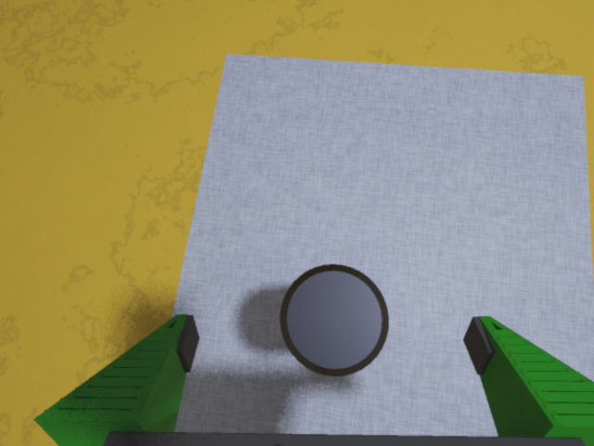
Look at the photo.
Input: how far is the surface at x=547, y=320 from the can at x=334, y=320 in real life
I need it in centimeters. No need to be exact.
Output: 22 centimetres
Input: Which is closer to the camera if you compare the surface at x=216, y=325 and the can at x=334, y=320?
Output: The can at x=334, y=320
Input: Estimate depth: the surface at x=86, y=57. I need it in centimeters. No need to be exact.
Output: 38 centimetres
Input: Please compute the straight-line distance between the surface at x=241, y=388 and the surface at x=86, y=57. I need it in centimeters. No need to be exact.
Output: 37 centimetres
